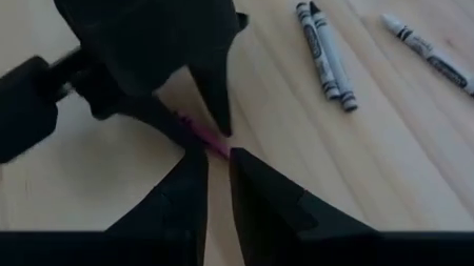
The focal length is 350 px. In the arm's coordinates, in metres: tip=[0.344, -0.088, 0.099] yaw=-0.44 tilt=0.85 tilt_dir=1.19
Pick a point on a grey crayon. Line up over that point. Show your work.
Grey crayon: pixel (462, 79)
Going straight down, the gripper lands at: (218, 218)
Error right in the image ≈ 0.164 m
Error up in the image ≈ 0.086 m
Image right, in the arm's axes = (cos(yaw), sin(yaw)) = (cos(-0.44), sin(-0.44)) = (0.905, -0.426)
Image up, in the arm's axes = (-sin(yaw), cos(yaw)) = (0.426, 0.905)
Move = error right × image right + error up × image up = 0.164 × (0.905, -0.426) + 0.086 × (0.426, 0.905) = (0.185, 0.008) m
New position = tip + move = (0.344, -0.088) + (0.185, 0.008) = (0.529, -0.080) m
Distance to move = √(0.185² + 0.008²) = 0.185 m
Lined up to begin with (within 0.02 m)? 0.185 ≥ 0.02, so no
